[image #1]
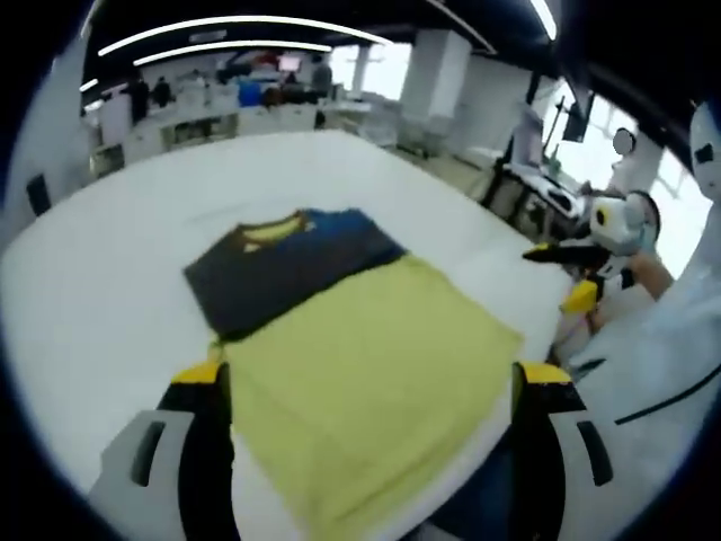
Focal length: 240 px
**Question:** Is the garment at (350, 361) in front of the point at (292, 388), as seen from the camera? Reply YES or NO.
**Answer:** NO

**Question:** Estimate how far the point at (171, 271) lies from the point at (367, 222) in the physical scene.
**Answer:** 35.5 cm

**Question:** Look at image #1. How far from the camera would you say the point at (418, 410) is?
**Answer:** 21.5 cm

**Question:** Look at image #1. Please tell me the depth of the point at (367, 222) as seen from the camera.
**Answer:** 44.5 cm

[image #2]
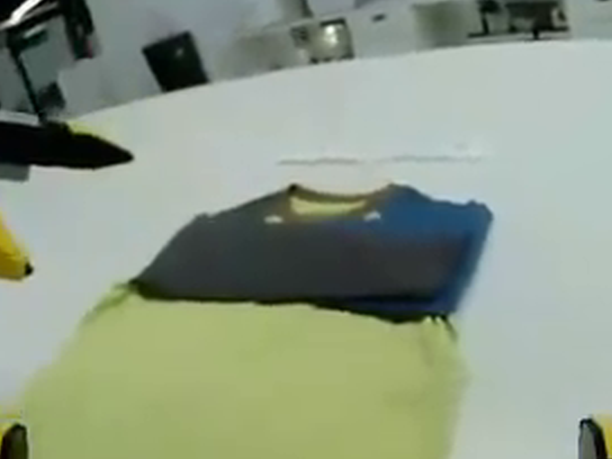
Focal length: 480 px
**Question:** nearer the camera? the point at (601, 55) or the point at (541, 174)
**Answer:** the point at (541, 174)

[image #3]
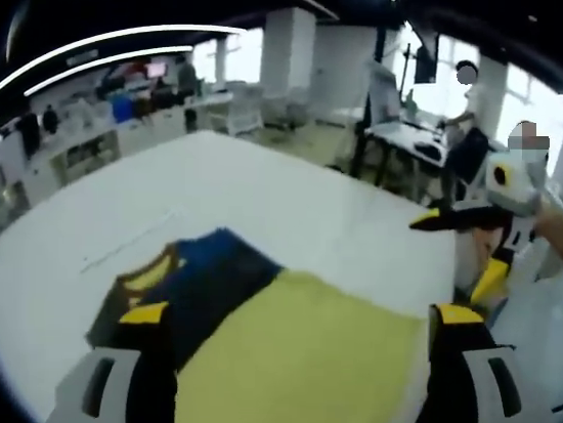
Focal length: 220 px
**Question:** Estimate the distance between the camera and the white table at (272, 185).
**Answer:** 58.8 cm

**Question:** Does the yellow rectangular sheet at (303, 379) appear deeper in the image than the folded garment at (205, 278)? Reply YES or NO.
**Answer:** NO

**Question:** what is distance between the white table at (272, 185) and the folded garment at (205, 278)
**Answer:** 33.3 cm

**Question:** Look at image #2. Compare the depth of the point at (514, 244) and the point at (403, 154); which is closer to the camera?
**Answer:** the point at (514, 244)

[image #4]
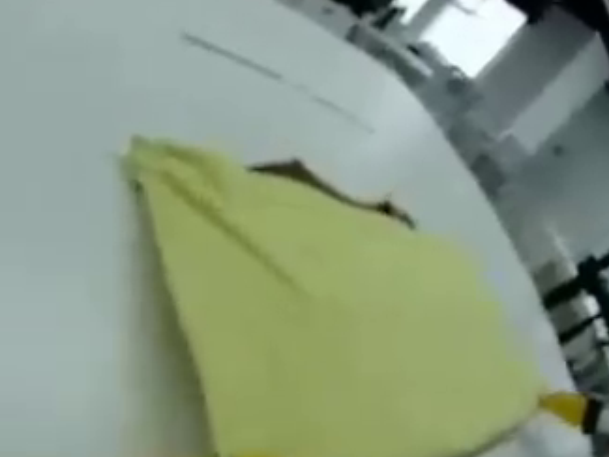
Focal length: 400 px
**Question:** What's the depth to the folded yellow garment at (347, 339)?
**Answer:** 19.8 cm

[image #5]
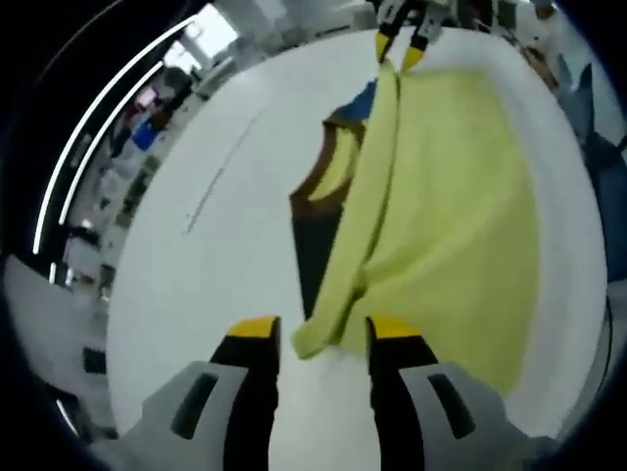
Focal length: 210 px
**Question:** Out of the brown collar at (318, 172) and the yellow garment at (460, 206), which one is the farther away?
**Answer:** the brown collar

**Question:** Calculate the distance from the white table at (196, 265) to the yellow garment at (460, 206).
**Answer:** 32.6 cm

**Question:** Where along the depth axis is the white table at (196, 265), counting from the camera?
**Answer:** 26.0 cm

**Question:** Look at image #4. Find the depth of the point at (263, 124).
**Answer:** 34.7 cm

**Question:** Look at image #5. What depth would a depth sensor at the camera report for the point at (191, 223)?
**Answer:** 31.1 cm

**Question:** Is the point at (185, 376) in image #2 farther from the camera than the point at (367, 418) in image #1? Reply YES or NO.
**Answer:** YES

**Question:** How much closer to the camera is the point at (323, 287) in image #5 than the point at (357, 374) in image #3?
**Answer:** 4.5 cm

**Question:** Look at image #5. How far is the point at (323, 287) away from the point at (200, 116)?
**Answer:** 88.2 cm

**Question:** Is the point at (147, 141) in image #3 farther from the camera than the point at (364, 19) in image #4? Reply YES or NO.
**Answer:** NO

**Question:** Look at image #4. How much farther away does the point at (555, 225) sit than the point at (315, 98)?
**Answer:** 371.6 cm

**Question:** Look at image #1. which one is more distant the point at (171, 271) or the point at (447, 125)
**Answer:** the point at (447, 125)

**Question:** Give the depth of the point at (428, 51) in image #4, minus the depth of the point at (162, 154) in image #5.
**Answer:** 266.1 cm

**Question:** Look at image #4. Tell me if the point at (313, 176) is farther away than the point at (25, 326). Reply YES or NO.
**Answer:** YES

